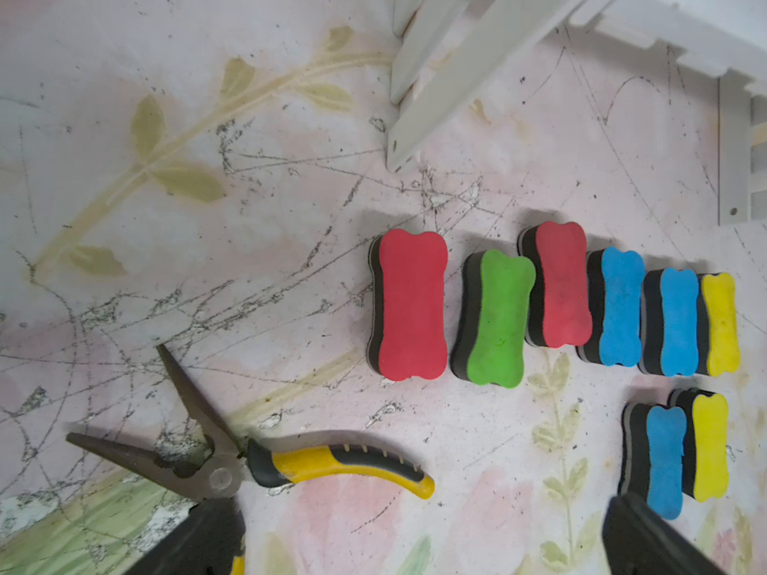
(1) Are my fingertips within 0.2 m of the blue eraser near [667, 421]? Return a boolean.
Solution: False
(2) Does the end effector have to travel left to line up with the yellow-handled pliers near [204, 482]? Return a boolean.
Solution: True
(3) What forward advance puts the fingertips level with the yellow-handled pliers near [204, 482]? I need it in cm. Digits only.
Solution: 5.6
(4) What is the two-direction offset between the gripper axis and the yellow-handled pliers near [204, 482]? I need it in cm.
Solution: left by 9.4; down by 5.6
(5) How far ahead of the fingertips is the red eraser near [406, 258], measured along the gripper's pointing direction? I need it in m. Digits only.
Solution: 0.124
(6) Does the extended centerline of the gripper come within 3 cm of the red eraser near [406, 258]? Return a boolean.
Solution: True
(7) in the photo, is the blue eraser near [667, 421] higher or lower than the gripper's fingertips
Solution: Higher
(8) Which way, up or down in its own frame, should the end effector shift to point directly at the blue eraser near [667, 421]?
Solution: down
